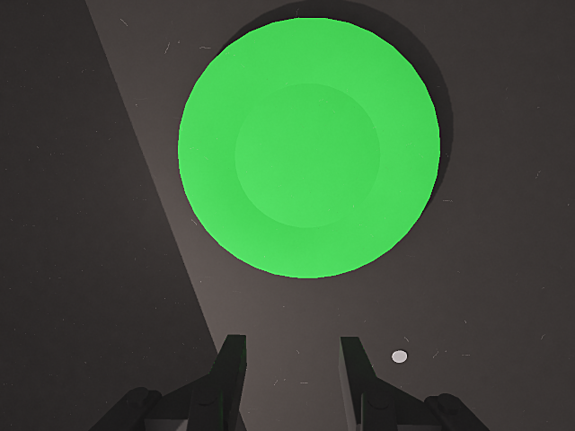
Comparing how far the spot at (166, 366) and the spot at (371, 139) are from the camera, the nearer is the spot at (371, 139).
From the viewpoint of this photo, the coin at pixel (399, 356) is 47.2 cm away.
Looking at the spot at (93, 229) and the plate at pixel (308, 147), the camera sits closer to the plate at pixel (308, 147).
